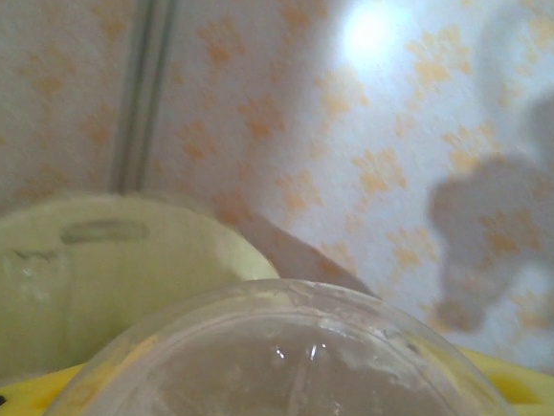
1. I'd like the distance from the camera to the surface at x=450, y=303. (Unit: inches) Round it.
17 inches.
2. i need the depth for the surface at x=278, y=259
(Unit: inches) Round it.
19 inches.
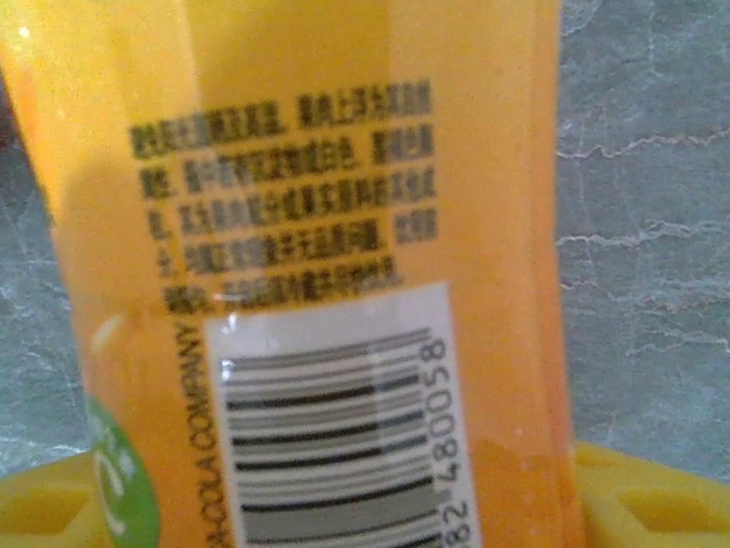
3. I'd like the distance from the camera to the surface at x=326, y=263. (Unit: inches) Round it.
2 inches.
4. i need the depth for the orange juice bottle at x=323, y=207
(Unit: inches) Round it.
2 inches.
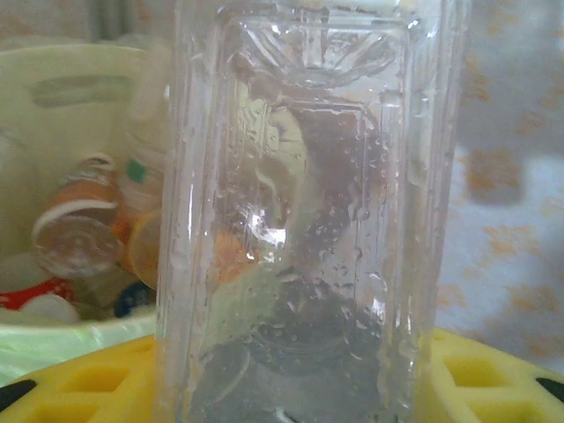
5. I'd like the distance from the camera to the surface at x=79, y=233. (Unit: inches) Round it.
9 inches.
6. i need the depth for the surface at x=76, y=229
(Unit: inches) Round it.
9 inches.
